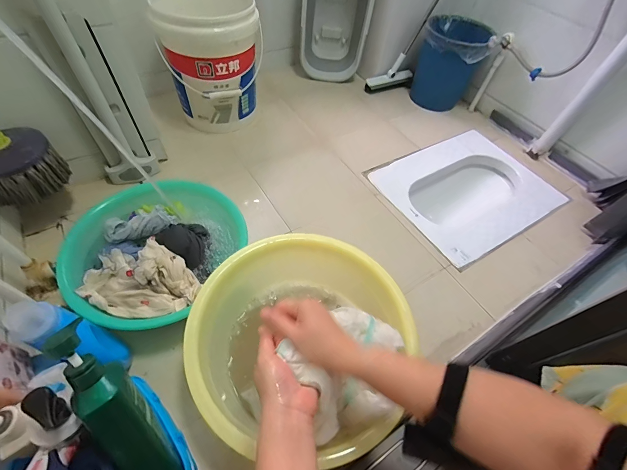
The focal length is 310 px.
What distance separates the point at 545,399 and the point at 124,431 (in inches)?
18.21

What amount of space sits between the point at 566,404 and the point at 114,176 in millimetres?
1035

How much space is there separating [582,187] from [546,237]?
1.196ft

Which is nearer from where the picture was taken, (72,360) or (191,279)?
(72,360)

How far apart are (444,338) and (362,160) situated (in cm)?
63.9

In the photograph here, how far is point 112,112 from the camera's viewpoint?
0.750 metres

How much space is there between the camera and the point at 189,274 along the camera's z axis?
0.656m

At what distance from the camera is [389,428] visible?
0.442 meters

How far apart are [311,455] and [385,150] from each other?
1003 millimetres

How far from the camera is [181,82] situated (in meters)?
0.927

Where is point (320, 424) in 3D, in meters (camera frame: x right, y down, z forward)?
(0.008, 0.233, 0.379)

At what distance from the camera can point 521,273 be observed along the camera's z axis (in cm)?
87.2

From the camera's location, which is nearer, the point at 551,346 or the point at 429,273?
the point at 551,346

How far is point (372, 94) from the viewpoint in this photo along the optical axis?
4.292ft

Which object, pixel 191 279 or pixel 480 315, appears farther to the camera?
pixel 480 315

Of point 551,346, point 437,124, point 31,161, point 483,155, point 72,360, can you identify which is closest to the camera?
point 72,360

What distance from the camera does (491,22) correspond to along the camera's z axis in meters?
1.217

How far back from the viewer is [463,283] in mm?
805

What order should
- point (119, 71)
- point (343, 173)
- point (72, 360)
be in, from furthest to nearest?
point (343, 173), point (119, 71), point (72, 360)

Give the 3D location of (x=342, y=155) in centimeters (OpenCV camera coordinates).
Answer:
(10.0, -27.4, 106.2)

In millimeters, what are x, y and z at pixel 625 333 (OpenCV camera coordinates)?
(445, 140, 446)

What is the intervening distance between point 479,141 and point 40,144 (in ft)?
4.402

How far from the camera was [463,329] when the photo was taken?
72.4cm
